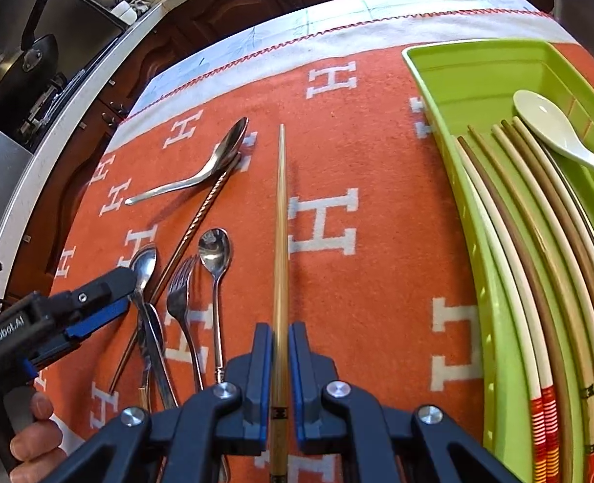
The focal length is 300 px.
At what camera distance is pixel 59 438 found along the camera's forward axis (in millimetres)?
121

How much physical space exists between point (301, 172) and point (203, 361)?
0.14 metres

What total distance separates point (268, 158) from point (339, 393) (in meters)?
0.18

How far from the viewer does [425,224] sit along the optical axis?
0.15 metres

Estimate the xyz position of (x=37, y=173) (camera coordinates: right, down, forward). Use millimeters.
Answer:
(-407, -114, 333)

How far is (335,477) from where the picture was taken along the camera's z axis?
0.366 ft

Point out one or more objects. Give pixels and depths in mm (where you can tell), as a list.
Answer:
- orange H-pattern cloth (351, 297): 153 mm
- white ceramic spoon (571, 141)
- bamboo chopstick (279, 229): 151 mm

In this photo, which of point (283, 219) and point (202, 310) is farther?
point (202, 310)

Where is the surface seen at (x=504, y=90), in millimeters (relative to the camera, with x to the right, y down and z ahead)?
(150, -109, 156)

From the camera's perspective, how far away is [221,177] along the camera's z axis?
230 millimetres

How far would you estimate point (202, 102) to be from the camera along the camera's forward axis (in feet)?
1.04

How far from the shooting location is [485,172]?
14.4 centimetres

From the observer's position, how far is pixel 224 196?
0.737 ft

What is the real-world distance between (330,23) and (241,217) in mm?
287

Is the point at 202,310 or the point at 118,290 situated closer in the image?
the point at 118,290

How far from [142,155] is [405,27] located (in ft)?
1.11

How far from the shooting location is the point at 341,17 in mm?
303

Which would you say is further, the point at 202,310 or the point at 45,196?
the point at 45,196
